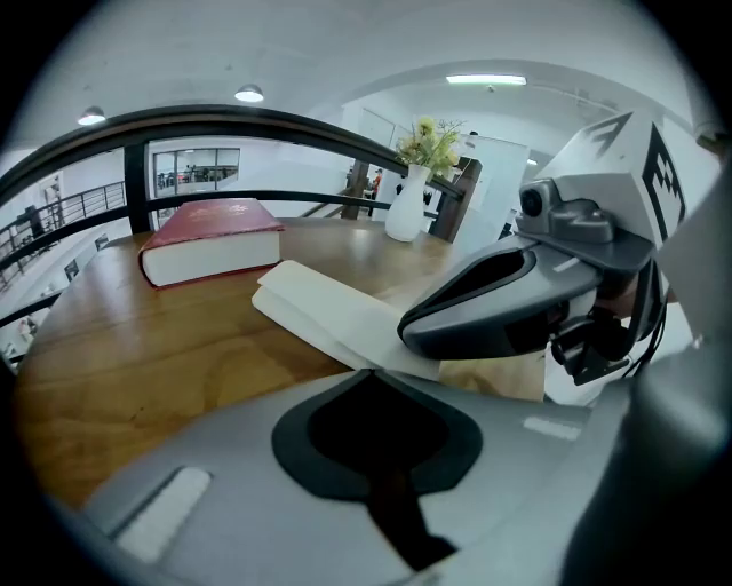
Check whether the distance from the camera to the point at [316, 196] is below 300 millimetres. Yes or no?
Answer:
no
How far is the book from me, looking through this camera? No need to be exact.
Answer:
In this image, the depth of the book is roughly 142 millimetres.
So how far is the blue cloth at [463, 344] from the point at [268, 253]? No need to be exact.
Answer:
I don't see the blue cloth anywhere in the frame.
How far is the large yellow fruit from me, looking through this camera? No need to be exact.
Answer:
I don't see the large yellow fruit anywhere in the frame.
